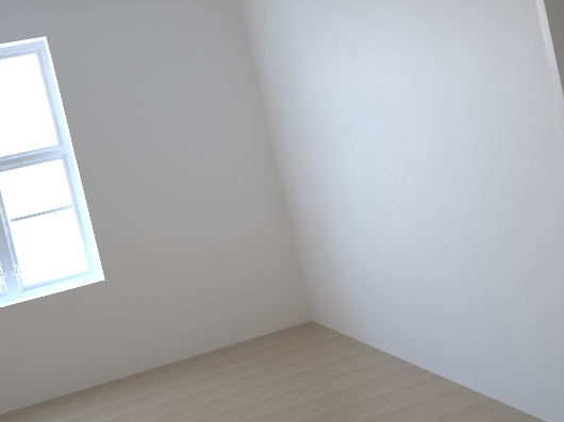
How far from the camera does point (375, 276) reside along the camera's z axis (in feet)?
18.1

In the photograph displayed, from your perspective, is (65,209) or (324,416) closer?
(324,416)

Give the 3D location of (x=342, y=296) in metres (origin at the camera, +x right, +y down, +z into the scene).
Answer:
(0.40, 0.56, 6.22)

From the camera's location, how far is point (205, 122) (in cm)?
683

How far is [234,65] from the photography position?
271 inches

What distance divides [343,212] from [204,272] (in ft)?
4.85

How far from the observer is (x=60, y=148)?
6.79 metres

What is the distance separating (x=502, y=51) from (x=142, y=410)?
10.7ft

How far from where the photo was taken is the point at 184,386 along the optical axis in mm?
6040

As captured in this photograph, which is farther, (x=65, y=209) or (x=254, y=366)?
(x=65, y=209)

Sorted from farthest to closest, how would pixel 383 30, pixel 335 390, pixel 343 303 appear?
pixel 343 303 > pixel 335 390 > pixel 383 30

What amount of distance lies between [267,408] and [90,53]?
9.47ft

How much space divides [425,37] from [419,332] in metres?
1.70

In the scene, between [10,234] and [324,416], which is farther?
[10,234]

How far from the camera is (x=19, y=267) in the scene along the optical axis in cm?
676

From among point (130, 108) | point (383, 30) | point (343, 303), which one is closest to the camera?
point (383, 30)

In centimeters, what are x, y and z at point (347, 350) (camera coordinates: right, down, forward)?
(41, 87, 593)

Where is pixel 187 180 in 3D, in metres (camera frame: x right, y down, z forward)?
(-0.67, -0.22, 6.80)

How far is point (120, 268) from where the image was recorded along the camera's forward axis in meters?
6.69

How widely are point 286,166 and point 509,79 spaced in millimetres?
3316

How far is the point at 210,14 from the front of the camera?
6.81 m

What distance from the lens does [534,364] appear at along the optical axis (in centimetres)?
389

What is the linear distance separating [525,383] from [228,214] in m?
3.28
